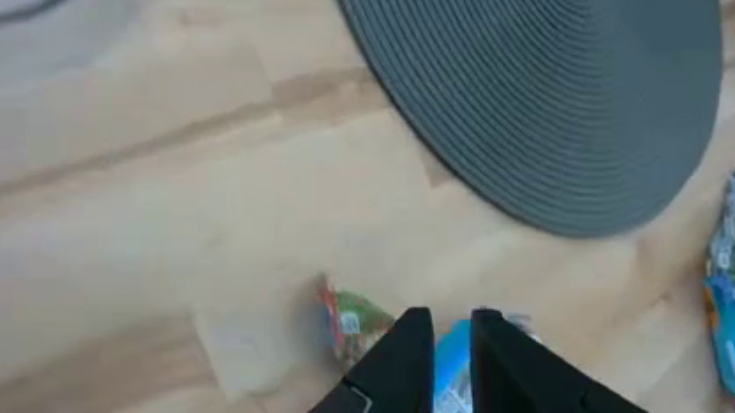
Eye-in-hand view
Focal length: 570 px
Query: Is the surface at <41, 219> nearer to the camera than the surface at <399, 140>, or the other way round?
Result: the surface at <41, 219>
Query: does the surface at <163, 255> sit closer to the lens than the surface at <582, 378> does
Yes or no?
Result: no
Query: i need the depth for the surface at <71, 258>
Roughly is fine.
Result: 20 centimetres
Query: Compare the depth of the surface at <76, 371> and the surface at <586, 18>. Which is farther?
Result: the surface at <586, 18>
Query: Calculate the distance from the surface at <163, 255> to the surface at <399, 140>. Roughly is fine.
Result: 12 centimetres
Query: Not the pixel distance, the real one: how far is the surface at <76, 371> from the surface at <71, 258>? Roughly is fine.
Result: 4 centimetres
